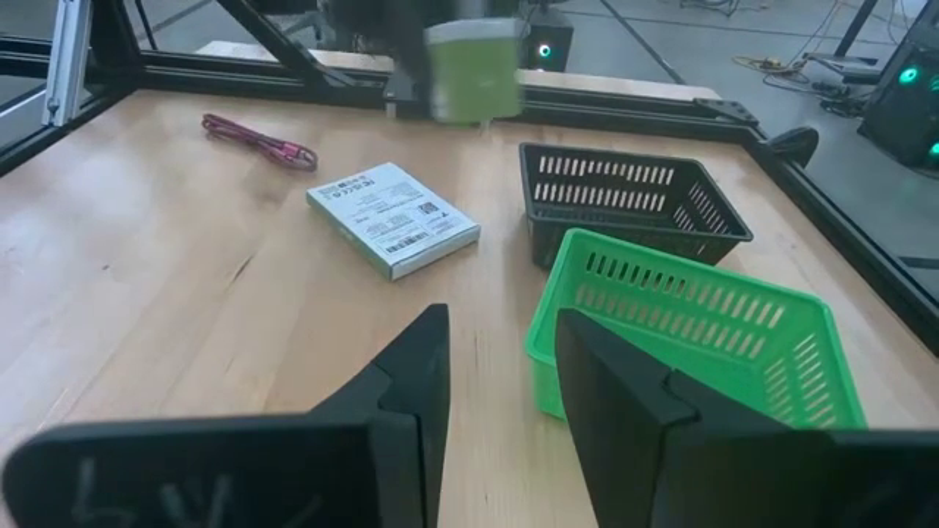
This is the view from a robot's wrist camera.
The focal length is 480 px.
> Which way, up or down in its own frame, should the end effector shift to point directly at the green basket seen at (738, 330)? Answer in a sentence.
In the tool frame, the vertical direction toward the green basket seen at (738, 330) is down.
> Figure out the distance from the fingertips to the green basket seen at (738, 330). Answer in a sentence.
From the fingertips, the distance to the green basket comes to 243 millimeters.
